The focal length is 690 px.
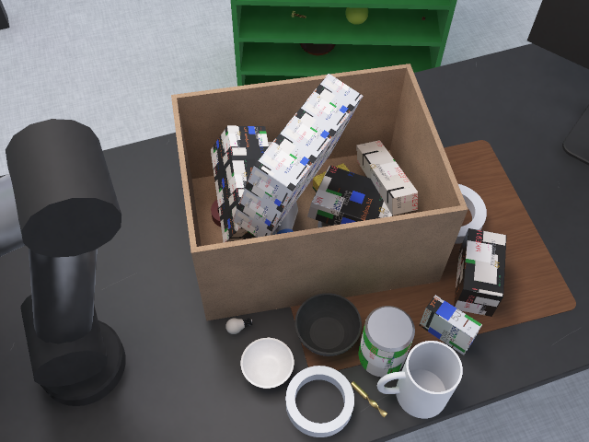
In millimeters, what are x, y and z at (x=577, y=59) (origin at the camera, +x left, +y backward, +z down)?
(-522, -1270, -298)

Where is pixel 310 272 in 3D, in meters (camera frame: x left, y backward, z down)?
(-0.025, -1.060, 0.079)

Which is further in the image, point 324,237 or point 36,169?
point 324,237

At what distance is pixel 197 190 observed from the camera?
1.273 metres

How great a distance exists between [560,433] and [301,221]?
92.7 centimetres

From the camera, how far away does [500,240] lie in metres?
1.137

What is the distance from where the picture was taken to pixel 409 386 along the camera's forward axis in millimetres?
985

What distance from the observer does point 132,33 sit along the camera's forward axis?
7.955ft

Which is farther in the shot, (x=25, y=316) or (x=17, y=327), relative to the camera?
(x=17, y=327)

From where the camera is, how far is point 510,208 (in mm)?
1262

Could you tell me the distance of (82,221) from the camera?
71.1 cm

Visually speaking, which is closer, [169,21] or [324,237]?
[324,237]

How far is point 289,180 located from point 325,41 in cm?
121.9

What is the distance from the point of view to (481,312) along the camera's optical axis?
3.730 feet

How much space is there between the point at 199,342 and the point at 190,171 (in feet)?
1.075

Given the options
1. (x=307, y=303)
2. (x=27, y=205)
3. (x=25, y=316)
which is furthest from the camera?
(x=307, y=303)

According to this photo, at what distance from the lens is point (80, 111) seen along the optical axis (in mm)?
2222

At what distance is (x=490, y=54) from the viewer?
1485mm

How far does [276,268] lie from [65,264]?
1.106ft

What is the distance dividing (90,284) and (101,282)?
12.45 inches

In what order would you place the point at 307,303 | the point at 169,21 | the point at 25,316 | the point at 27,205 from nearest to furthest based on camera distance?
the point at 27,205 < the point at 25,316 < the point at 307,303 < the point at 169,21

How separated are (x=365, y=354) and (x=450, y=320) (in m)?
0.142

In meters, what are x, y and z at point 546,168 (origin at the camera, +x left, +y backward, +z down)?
(-0.481, -1.316, -0.099)
